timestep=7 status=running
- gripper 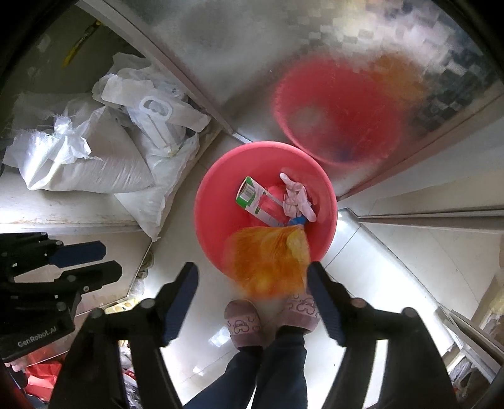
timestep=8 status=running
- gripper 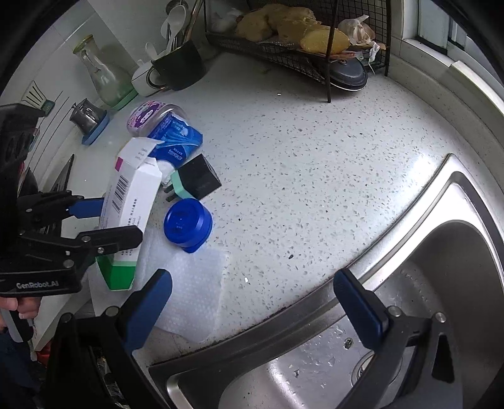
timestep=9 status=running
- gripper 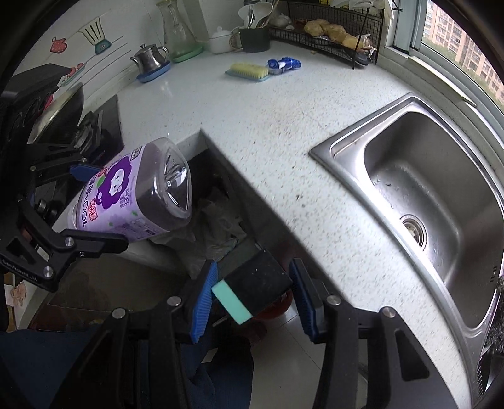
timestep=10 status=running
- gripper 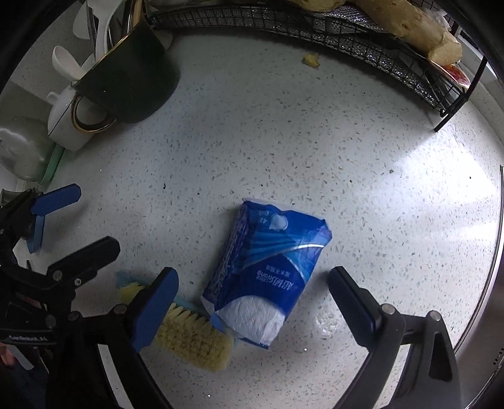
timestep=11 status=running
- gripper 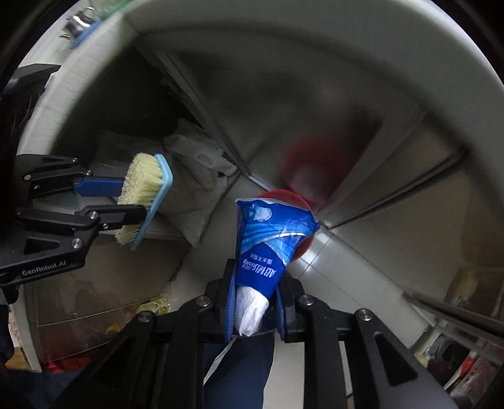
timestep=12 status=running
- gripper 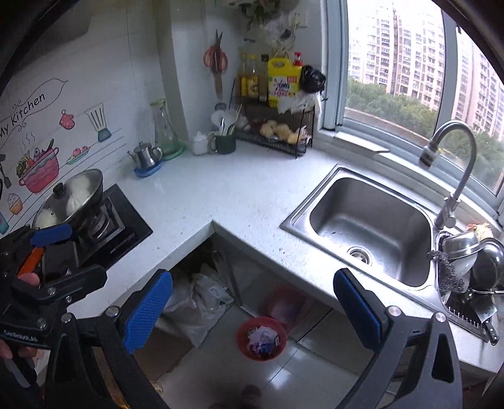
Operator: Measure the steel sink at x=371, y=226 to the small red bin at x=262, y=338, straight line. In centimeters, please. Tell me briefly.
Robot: Best guess: 71.6 cm.
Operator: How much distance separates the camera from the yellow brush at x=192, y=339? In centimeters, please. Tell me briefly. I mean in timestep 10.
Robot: Maybe 9.6 cm.
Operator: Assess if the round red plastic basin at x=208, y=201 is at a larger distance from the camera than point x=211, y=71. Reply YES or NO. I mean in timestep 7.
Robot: YES.
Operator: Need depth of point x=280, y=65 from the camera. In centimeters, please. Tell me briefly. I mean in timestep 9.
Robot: I'd say 29.9 cm.
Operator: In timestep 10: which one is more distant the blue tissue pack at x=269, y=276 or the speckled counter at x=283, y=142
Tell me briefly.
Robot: The speckled counter is the more distant one.
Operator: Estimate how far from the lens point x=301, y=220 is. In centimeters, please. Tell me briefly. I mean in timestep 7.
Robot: The depth is 42.2 cm.
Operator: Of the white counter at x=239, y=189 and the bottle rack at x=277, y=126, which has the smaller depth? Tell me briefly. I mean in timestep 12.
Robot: The white counter is the nearer one.
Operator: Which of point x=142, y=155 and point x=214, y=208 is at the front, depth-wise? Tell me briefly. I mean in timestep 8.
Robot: I'd say point x=142, y=155.
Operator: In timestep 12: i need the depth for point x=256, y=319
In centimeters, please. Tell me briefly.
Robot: About 78.6 cm from the camera.
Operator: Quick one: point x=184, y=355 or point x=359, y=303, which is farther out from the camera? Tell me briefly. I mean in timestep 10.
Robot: Point x=184, y=355.
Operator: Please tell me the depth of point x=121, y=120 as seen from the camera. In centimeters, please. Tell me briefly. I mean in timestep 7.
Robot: It's roughly 30.8 cm from the lens.
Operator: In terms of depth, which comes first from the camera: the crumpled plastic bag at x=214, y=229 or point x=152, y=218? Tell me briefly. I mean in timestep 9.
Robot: Pretty sure it's point x=152, y=218.
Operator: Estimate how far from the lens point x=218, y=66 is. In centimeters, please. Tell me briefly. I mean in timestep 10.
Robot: Depth: 14.6 cm.
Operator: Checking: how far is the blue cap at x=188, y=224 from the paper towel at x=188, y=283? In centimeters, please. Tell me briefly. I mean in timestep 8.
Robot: 5.2 cm or so.
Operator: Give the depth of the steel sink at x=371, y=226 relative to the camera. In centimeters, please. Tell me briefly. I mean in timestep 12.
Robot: It's about 64.8 cm away.
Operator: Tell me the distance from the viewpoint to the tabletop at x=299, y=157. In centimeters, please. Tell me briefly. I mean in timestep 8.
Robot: The camera is 17.4 cm from the tabletop at x=299, y=157.
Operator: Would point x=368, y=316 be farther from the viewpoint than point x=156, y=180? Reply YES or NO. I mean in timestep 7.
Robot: NO.
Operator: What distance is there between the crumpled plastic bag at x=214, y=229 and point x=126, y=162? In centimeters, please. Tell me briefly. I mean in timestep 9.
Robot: It's about 71.3 cm.
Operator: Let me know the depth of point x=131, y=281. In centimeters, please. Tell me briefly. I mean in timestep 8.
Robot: Roughly 13.5 cm.
